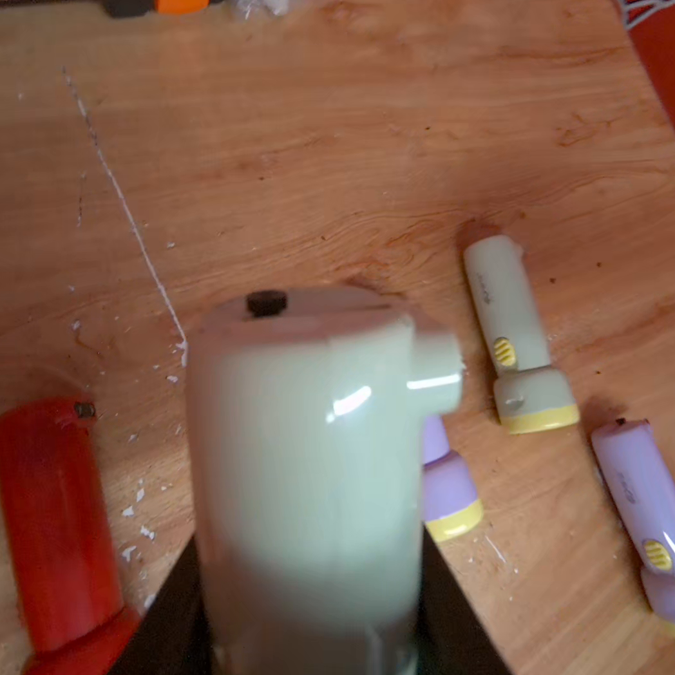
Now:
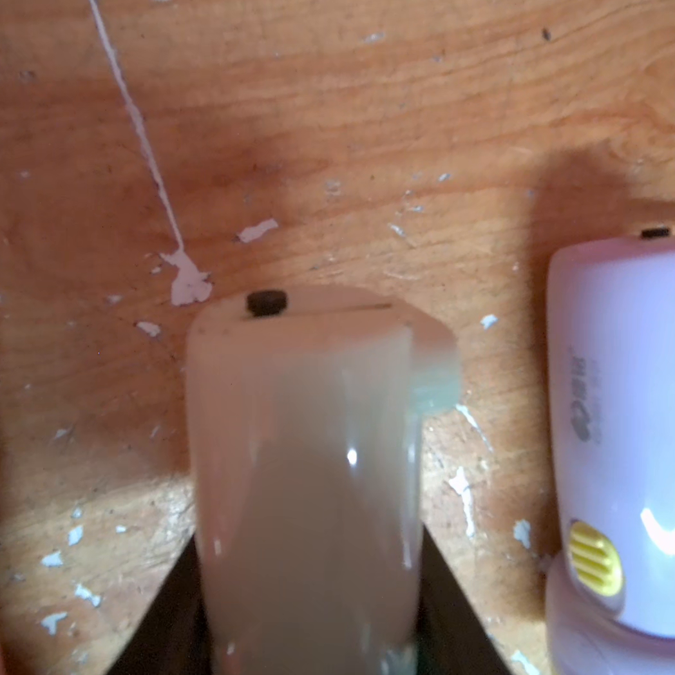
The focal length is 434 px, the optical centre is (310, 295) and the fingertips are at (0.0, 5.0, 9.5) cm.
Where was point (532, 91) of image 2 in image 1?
[323, 258]
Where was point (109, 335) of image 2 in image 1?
[154, 384]
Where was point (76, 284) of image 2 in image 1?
[139, 362]
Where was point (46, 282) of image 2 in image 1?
[125, 363]
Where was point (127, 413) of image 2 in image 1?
[164, 422]
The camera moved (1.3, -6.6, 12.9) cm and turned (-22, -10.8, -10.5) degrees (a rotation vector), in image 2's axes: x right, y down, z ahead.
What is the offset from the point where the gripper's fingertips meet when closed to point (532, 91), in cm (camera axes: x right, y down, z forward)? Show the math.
In image 1: (323, 258)
Lens distortion: small
Corrected for the turn = (323, 258) rotated by (22, 10.8, 10.5) degrees = (438, 84)
Shift in x = 438 - 532 = -94 px
Pixels from centre = 438 - 310 = 128 px
Depth = (focal length * move right - pixels from centre * move ahead) / shift = (434 * 1.3 - 128 * 12.9) / (-94) = (564.2 - 1651.2) / (-94) = -1087 / (-94) = 11.6 cm
Right of the camera ≈ 5.9 cm
Down from the camera ≈ -5.1 cm
Offset = (right, down, depth) - fingertips = (5.9, -5.1, 11.6) - (0.0, 5.0, 9.5) = (5.9, -10.1, 2.1) cm
Between the fingers? no
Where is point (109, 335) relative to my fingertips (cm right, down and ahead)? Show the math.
In image 1: (154, 384)
Lens distortion: small
Corrected for the turn = (154, 384) rotated by (22, 10.8, 10.5) degrees = (243, 194)
Shift in y = 194 - 335 = -141 px
Pixels from centre = 194 - 295 = -101 px
Depth = (focal length * move down - pixels from centre * move ahead) / shift = (434 * (-6.6) - (-101) * 12.9) / (-141) = (-2864.4 - (-1302.9)) / (-141) = -1561.5 / (-141) = 11.1 cm
Right of the camera = (x - centre x) * depth / focal length = (109 - 310) * 11.1 / 434 = -5.1 cm
Down from the camera = (y - centre y) * depth / focal length = (335 - 295) * 11.1 / 434 = 1.0 cm
Offset = (right, down, depth) - fingertips = (-5.1, 1.0, 11.1) - (0.0, 5.0, 9.5) = (-5.1, -4.0, 1.6) cm
Between the fingers? no
